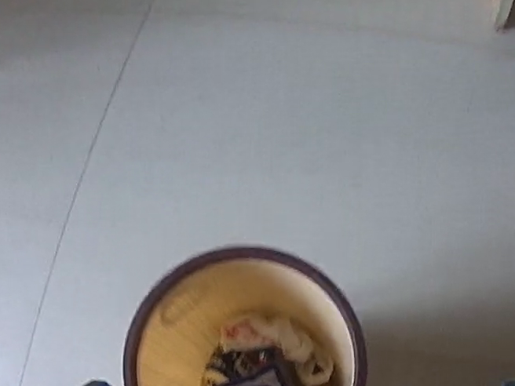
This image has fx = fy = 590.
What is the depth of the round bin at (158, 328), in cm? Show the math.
Actual size: about 24.4 cm
Opposite edges: (123, 367), (367, 367)
Apparent size = 367 - 123 = 244 px
Depth = focal length * actual size / apparent size = 590 * 24.4 / 244 = 59.0 cm
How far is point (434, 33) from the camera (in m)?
1.020
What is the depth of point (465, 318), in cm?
82.7
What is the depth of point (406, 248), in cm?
86.9
